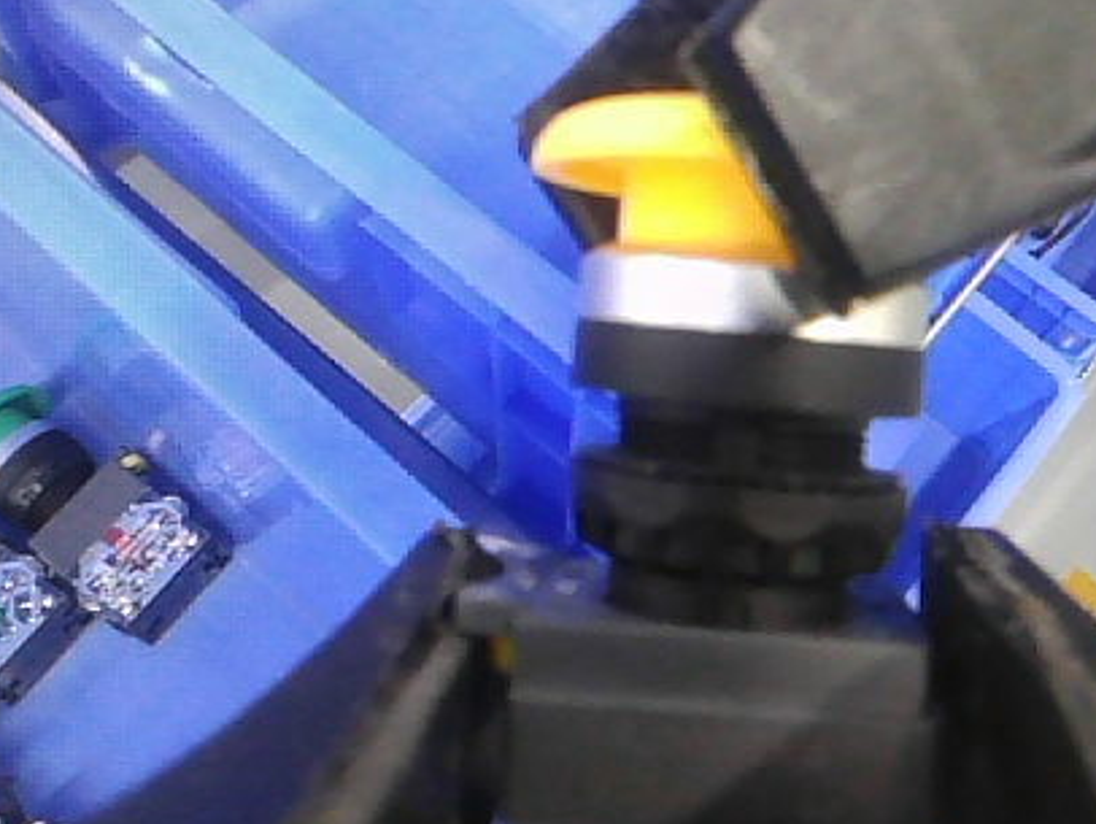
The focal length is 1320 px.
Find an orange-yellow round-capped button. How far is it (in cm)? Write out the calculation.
Location: (651, 149)
Endpoints: (657, 249), (675, 94)
Apparent span = √((675 - 657)² + (249 - 94)²) = 156 px
Actual span ≈ 1.2 cm
Depth = focal length · actual span / apparent span = 1320 · 1.2 / 156 = 10.2 cm
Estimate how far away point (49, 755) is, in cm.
37.0
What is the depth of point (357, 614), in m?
0.10
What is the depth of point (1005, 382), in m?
0.97
